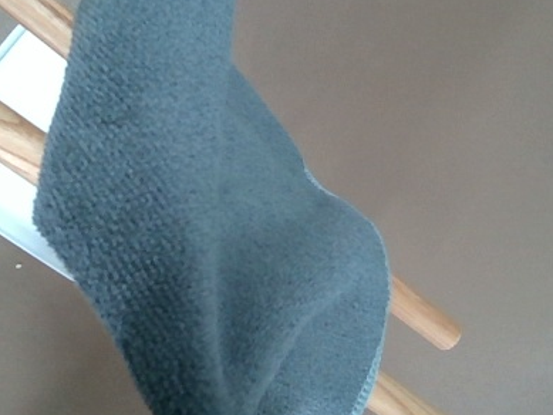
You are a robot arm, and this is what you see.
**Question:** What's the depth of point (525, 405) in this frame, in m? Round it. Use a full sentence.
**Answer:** Point (525, 405) has a depth from the camera of 0.40m.

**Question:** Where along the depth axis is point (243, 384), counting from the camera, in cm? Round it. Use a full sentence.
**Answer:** The z-distance from the camera to point (243, 384) is 13cm.

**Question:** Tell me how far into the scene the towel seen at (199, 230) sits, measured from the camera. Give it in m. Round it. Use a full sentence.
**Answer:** The towel seen at (199, 230) sits 0.12m from the camera.

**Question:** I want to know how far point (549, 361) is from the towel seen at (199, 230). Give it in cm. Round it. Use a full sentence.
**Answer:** Between point (549, 361) and the towel seen at (199, 230), the distance is 38cm.

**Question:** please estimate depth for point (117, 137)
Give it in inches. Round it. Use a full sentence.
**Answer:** The estimated depth of point (117, 137) from the camera is 5in.

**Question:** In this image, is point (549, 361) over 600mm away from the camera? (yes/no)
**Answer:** No

